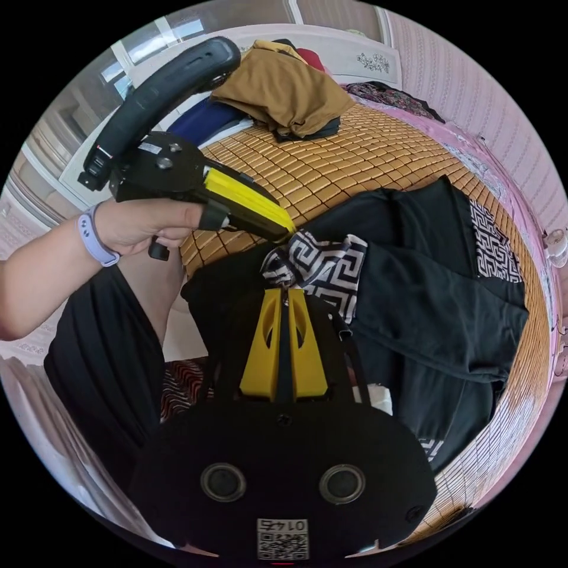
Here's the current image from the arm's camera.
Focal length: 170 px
Q: Along the viewing direction, how far away is the spot at pixel (352, 250)?
A: 16.8 centimetres
Q: From where this photo was taken, how far away is the spot at pixel (409, 405)?
A: 12.2 centimetres
Q: Give the 3D distance separating the spot at pixel (388, 338) and the spot at pixel (169, 370).
A: 40.4 centimetres
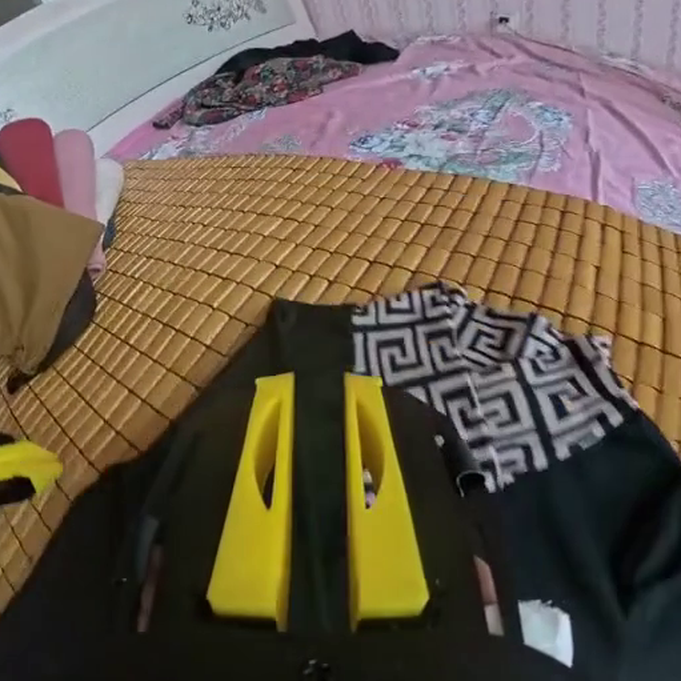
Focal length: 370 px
Q: Along the viewing direction, how far away is the spot at pixel (97, 305)?
A: 41.6 centimetres
Q: From where this photo was taken, how far away is the spot at pixel (576, 513)?
A: 18.5 centimetres
Q: Give the 3D distance separating the spot at pixel (576, 513) and the spot at pixel (524, 451).
A: 5.2 centimetres
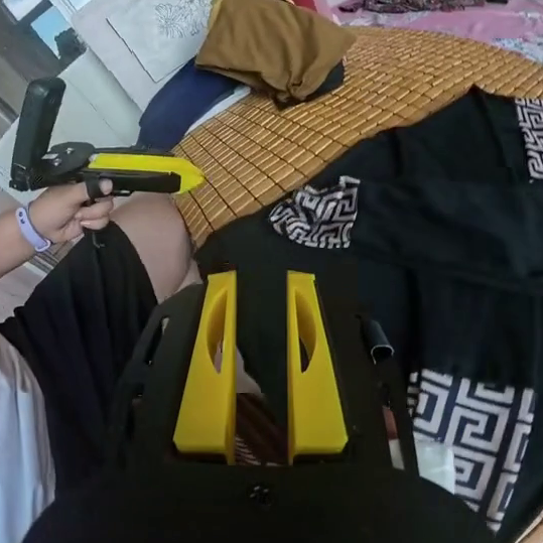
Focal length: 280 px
Q: Along the viewing direction, how far away is the spot at pixel (423, 85)?
A: 39.7 centimetres
Q: From where this photo was taken, how far away is the spot at pixel (307, 45)?
A: 45.9 centimetres
Q: Give the 3D distance separating the spot at pixel (423, 85) and the spot at pixel (57, 361).
A: 67.6 centimetres
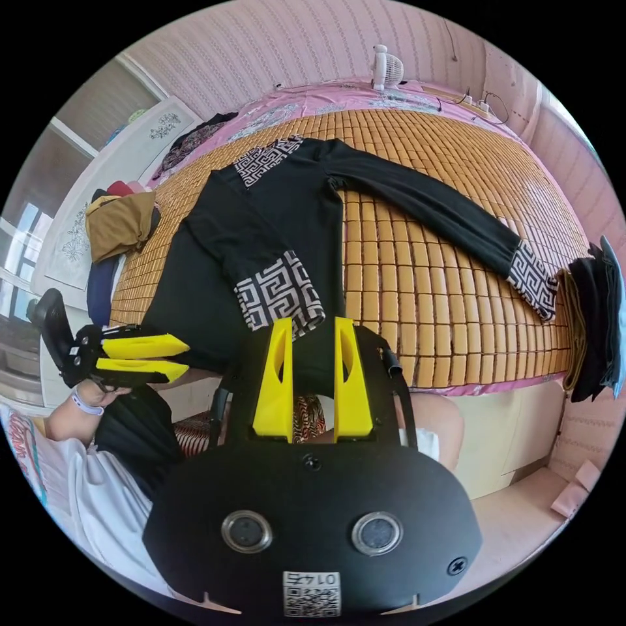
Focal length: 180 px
Q: Along the viewing direction, how far away is the spot at pixel (475, 358)?
A: 17.3 centimetres
Q: From where this photo was taken, how far away is the spot at pixel (420, 177)?
A: 23.5 centimetres
Q: Give the 3D distance separating the spot at pixel (399, 225) and the spot at pixel (309, 168).
A: 22.4 centimetres
